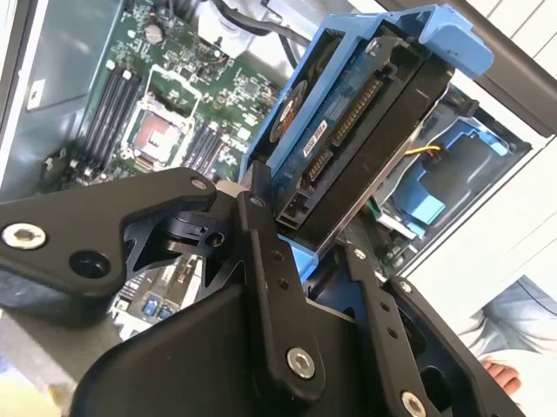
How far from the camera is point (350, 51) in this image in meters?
0.130

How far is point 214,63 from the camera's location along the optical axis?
0.410 meters

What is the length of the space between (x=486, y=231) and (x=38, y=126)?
2.026ft

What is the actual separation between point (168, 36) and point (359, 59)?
0.350m

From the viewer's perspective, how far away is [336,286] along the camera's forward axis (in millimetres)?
111

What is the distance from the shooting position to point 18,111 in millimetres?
304

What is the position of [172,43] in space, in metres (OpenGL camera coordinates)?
(-0.124, 0.194, -0.402)

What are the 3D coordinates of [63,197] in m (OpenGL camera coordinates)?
(-0.047, 0.002, -0.075)

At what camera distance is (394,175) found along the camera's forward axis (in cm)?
34.3

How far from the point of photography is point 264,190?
13.2 centimetres

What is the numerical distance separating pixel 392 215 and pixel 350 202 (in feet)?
0.823

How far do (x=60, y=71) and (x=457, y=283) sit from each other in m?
0.635

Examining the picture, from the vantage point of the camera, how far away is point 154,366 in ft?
0.190

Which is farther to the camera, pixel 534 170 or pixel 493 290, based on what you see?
pixel 493 290

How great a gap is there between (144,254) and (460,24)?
0.359 ft

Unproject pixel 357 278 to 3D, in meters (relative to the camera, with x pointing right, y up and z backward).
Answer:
(0.024, -0.021, -0.105)

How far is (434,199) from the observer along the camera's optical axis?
1.093 ft

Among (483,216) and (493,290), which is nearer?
(483,216)

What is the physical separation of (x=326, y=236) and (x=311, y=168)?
0.080 ft

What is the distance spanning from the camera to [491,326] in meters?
0.898

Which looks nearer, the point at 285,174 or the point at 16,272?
the point at 16,272

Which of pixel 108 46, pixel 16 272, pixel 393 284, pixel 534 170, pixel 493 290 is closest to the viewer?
pixel 16 272

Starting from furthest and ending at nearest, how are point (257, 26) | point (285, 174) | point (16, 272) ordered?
point (257, 26) → point (285, 174) → point (16, 272)
